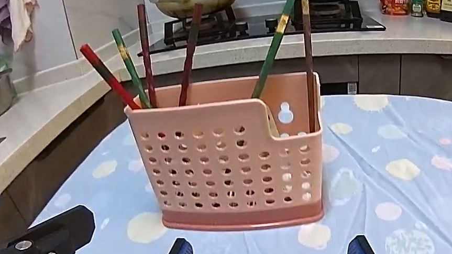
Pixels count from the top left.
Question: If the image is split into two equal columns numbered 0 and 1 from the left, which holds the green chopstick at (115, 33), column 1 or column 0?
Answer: column 0

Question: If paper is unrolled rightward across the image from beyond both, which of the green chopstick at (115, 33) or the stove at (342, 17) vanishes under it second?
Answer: the stove

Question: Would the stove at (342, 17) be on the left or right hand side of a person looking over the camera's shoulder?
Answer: right

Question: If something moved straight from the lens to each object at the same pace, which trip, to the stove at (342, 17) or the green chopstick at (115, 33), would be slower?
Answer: the stove

